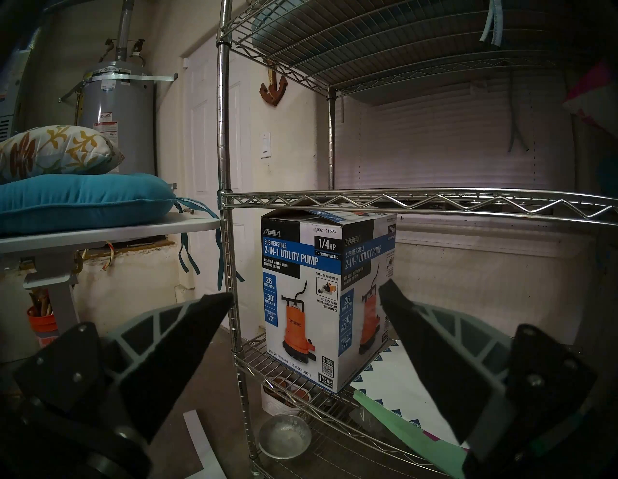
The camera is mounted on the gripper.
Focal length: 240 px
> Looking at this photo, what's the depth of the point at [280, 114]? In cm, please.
102.7
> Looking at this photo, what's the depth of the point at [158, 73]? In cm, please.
182.7
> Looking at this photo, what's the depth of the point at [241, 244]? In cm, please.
137.5
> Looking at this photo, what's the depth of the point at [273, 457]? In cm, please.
58.3
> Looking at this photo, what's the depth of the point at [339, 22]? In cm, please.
41.7
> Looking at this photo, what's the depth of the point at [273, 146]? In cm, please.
107.7
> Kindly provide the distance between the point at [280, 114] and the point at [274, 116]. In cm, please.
4.1
